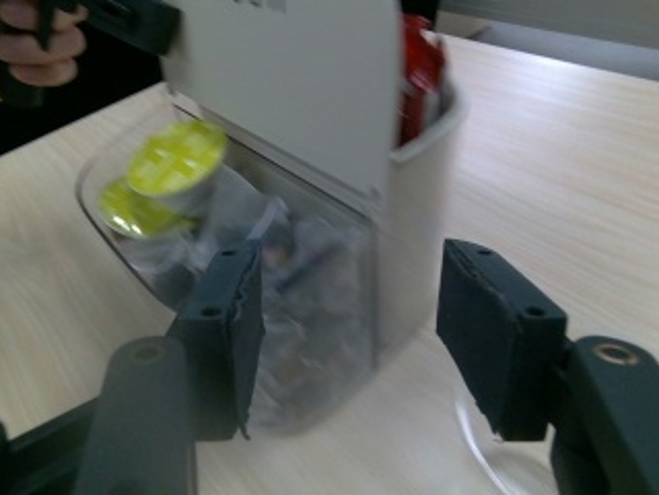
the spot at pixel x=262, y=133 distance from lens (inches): 8
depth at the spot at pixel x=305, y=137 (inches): 7
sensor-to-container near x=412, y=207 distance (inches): 7
